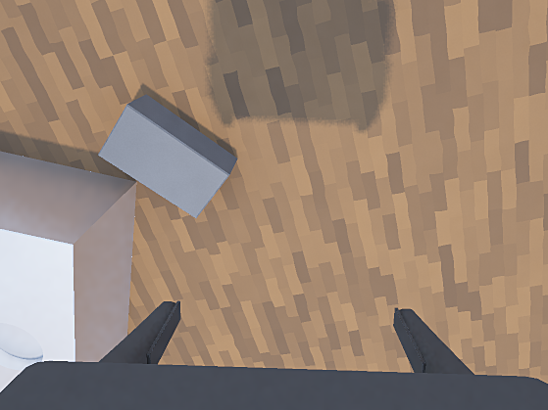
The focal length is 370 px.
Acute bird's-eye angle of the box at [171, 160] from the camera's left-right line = 36°
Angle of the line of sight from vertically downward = 29°
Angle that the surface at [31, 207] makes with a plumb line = 0°
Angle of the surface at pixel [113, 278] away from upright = 0°
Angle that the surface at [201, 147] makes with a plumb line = 0°
